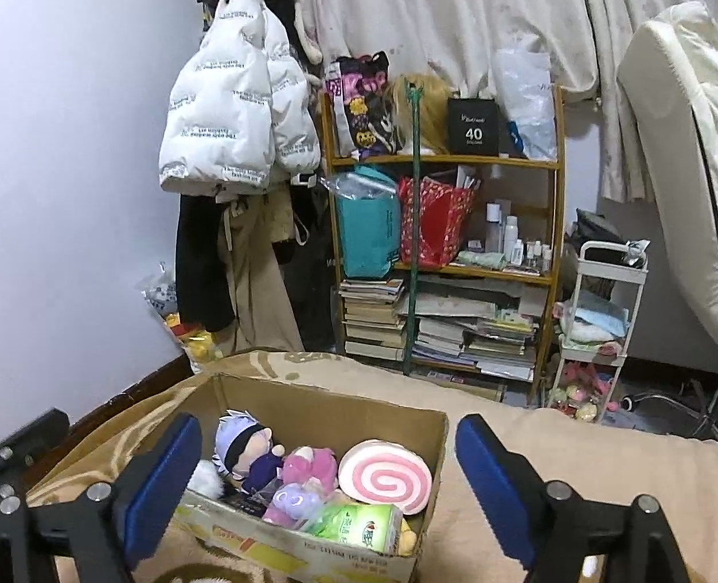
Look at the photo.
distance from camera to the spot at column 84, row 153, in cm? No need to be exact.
83 cm

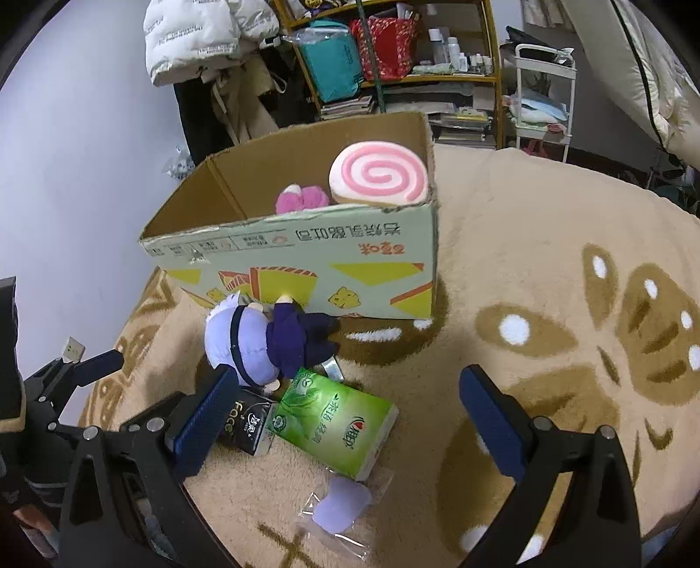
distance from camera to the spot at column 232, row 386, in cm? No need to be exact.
10 cm

